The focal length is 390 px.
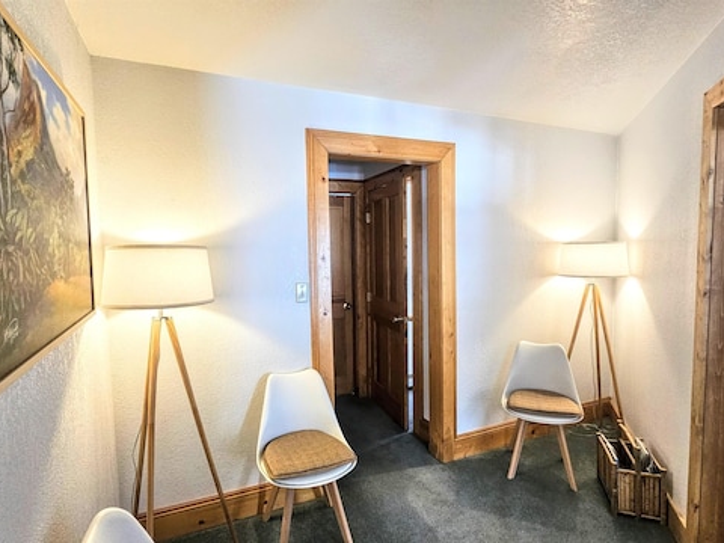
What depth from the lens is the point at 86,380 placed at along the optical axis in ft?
4.65

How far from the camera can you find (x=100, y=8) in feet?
4.74

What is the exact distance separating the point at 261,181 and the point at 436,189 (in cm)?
112

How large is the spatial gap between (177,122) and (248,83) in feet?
1.35

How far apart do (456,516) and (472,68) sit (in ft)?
7.73

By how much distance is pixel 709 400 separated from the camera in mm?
1779

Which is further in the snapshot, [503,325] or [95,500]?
[503,325]

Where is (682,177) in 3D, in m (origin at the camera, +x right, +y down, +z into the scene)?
(1.64, -0.48, 2.05)

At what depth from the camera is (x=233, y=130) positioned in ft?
6.46

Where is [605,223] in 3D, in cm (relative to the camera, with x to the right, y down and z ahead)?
(183, -36, 300)

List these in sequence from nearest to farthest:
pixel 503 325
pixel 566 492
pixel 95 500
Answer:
pixel 95 500, pixel 566 492, pixel 503 325

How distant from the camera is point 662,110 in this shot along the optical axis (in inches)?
89.0

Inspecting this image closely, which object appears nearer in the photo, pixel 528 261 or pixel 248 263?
pixel 248 263

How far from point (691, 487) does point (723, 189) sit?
136 cm

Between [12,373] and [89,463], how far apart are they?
2.67 feet

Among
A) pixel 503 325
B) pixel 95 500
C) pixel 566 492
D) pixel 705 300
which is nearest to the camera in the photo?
pixel 95 500

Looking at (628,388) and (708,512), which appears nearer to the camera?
(708,512)

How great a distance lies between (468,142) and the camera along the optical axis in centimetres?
256

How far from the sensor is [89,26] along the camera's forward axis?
5.03ft

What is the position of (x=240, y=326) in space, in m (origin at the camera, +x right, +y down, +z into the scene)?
(-0.64, 0.29, 2.03)

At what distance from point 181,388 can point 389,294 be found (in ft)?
5.65

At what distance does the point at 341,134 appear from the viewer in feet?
7.22

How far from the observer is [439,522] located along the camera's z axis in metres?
2.05
